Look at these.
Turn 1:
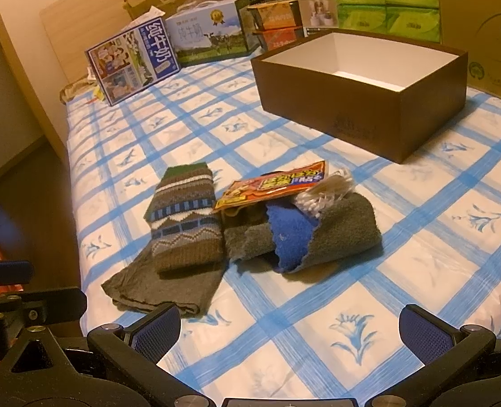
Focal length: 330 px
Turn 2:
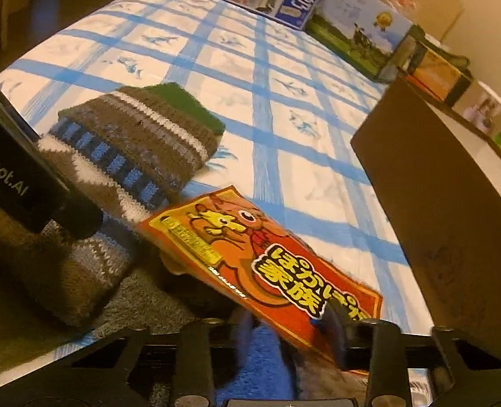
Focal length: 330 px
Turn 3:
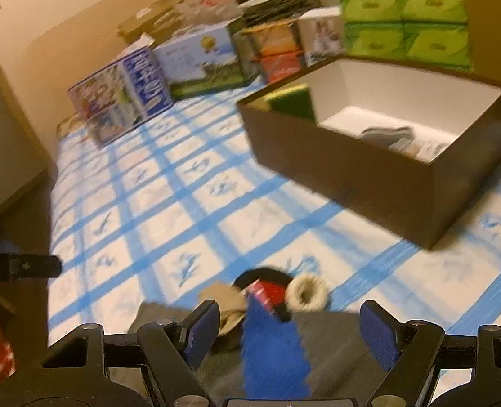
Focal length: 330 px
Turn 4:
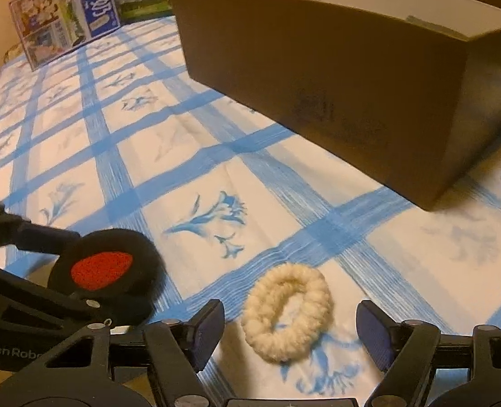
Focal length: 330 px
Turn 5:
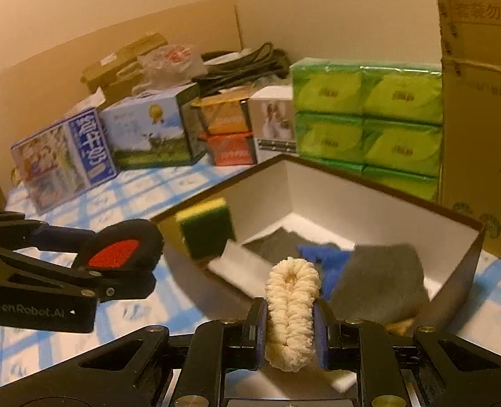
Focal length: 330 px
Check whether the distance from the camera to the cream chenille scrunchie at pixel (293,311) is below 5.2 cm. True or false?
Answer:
false
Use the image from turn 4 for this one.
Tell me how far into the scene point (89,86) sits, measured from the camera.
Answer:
47.9 cm
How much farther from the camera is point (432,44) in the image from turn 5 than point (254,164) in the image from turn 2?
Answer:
52.0 cm
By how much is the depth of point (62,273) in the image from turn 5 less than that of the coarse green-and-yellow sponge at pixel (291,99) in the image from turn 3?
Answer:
37.2 cm
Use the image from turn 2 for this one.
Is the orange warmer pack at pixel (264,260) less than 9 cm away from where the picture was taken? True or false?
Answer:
false
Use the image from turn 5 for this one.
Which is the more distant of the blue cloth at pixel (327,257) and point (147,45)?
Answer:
point (147,45)
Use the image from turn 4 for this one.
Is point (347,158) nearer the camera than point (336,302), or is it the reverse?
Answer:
point (336,302)
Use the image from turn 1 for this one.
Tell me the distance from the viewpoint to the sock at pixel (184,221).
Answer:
42.1 cm
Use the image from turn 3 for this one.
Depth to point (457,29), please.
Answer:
45.7 cm
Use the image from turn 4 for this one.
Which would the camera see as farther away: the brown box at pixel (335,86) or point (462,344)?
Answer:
the brown box at pixel (335,86)
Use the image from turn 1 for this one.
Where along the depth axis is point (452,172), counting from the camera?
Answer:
41.7 cm
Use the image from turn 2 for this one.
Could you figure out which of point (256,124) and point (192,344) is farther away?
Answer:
point (256,124)
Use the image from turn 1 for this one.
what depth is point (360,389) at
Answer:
25.1 cm
